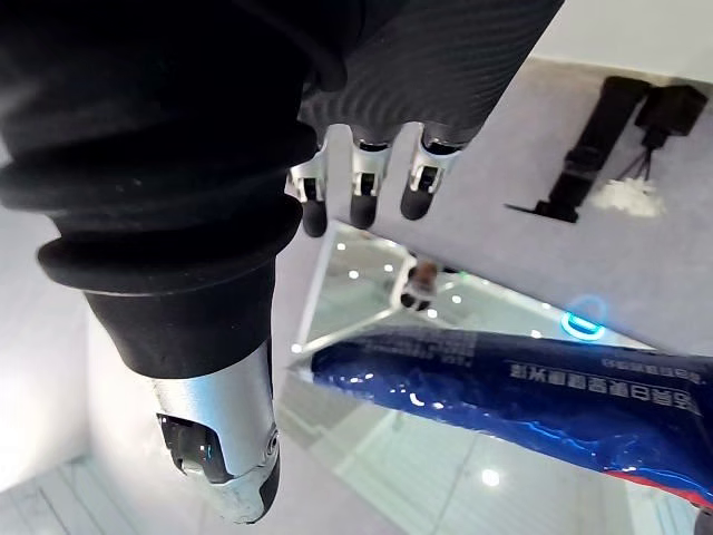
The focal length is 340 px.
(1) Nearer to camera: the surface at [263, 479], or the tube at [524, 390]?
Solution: the surface at [263, 479]
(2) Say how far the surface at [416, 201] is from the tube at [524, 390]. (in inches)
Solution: about 4.1 in
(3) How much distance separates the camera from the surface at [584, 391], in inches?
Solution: about 5.3 in
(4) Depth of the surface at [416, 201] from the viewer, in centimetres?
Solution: about 17.8 cm
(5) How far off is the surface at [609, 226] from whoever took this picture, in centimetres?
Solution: about 48.5 cm
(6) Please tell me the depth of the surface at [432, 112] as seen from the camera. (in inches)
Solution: about 3.9 in
